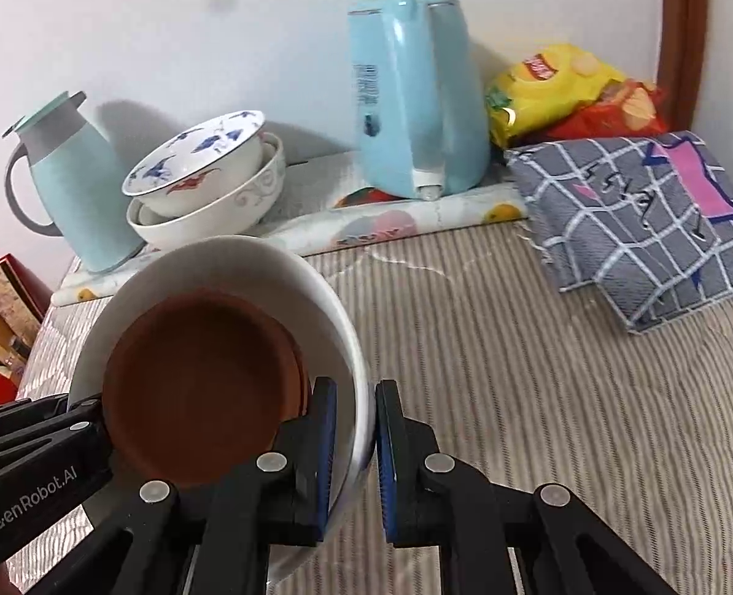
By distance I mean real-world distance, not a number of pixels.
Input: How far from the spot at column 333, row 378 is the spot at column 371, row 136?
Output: 0.288 meters
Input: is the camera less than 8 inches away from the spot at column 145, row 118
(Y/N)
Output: N
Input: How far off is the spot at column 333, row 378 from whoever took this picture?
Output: 0.126 meters
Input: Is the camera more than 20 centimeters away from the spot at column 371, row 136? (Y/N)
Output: Y
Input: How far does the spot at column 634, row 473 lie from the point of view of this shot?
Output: 0.190 meters
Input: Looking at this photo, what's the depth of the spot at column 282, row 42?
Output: 0.372 meters
